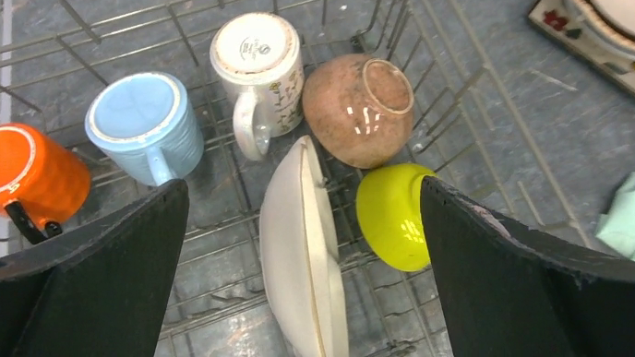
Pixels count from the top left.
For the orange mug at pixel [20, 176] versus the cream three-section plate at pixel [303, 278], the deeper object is the orange mug.
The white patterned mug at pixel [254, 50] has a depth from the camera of 380 mm.
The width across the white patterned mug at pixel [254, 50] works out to 76 mm.
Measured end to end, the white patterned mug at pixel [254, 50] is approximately 135 mm.
